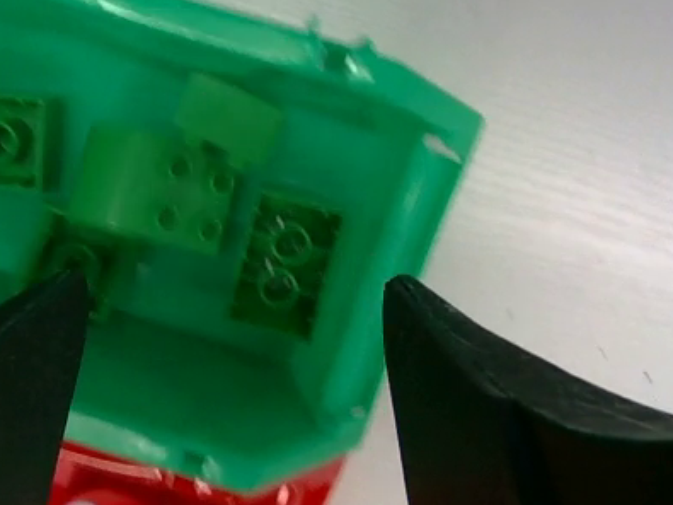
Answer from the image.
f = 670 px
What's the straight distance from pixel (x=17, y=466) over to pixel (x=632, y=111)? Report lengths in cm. roughly 23.3 cm
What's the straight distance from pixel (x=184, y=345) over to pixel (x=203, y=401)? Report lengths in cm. roughly 4.1 cm
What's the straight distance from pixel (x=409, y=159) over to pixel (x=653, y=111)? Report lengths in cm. roughly 10.9 cm
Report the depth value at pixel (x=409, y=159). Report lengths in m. About 0.202 m.
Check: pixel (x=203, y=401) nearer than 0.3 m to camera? Yes
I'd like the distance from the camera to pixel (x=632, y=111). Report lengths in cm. The depth is 25.2 cm.
